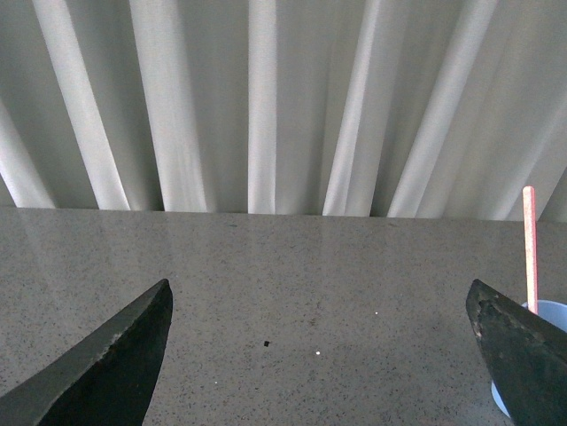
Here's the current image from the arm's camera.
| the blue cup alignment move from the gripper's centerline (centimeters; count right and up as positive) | 24, -17 |
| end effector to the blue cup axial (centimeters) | 16 |
